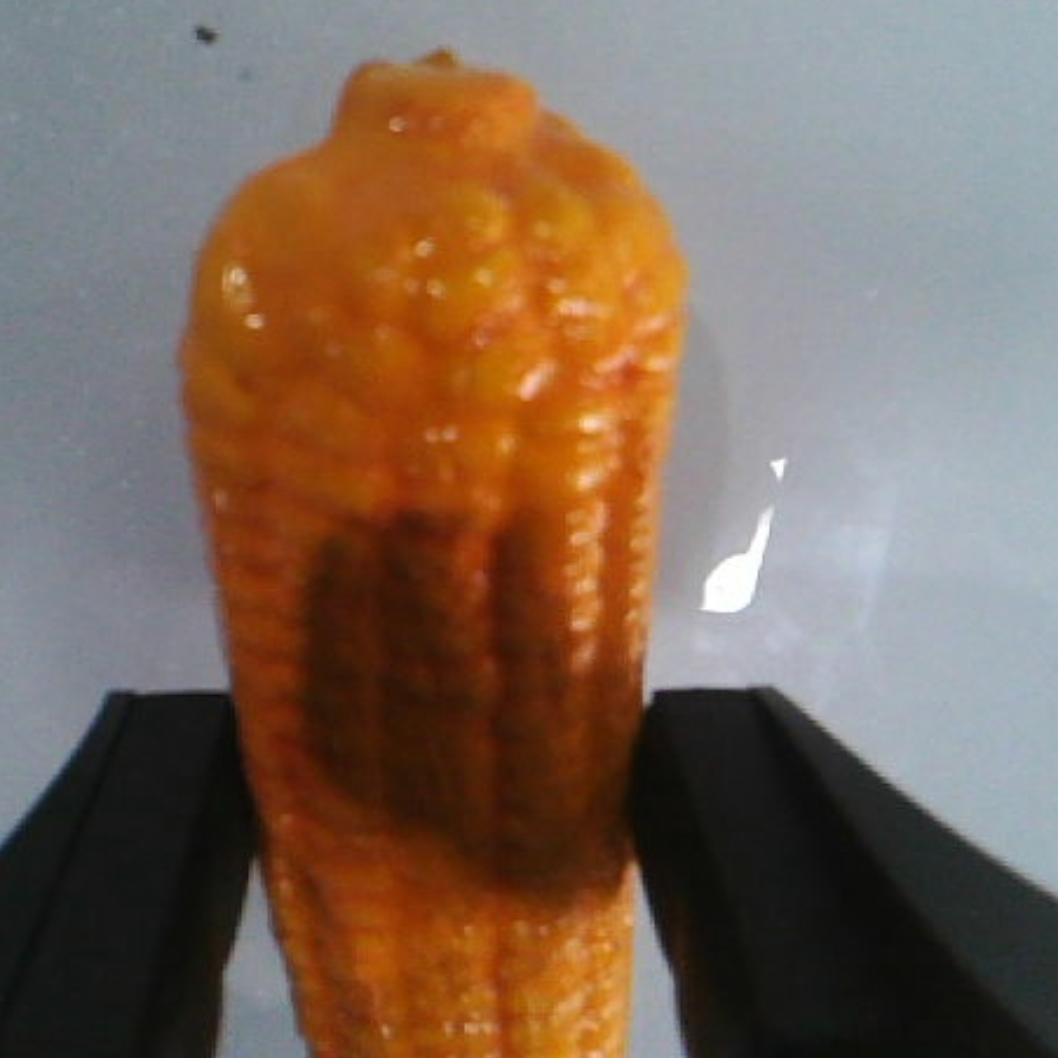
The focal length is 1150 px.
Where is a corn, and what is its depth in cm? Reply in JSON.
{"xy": [435, 336], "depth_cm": 8.6}
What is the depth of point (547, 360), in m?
0.087
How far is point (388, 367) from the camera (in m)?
0.086
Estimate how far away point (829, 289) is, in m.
0.126
